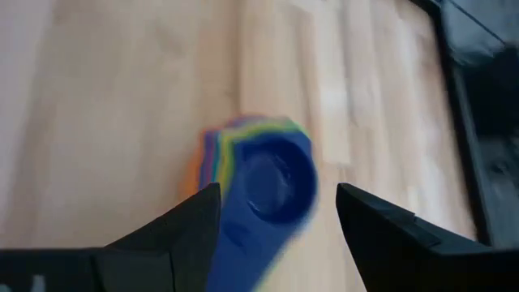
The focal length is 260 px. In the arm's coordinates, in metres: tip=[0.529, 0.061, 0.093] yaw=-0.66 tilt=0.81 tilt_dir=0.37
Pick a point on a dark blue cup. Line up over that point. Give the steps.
Dark blue cup: at (276, 182)
Spot straight below the gripper: (250, 199)
Gap right in the picture: about 0.018 m
Gap up in the picture: about 0.011 m
Picture right, in the arm's axes = (cos(yaw), sin(yaw)) = (cos(-0.66), sin(-0.66)) = (0.790, -0.613)
Picture up, in the arm's axes = (-sin(yaw), cos(yaw)) = (0.613, 0.790)
Move = gap right * picture right + gap up * picture up = 0.018 * (0.790, -0.613) + 0.011 * (0.613, 0.790) = (0.021, -0.002) m
Target = tip + move = (0.529, 0.061) + (0.021, -0.002) = (0.550, 0.059) m
Distance to move = sqrt(0.021^2 + (-0.002)^2) = 0.021 m
Already lined up (within 0.02 m)? 0.021 >= 0.02, so no
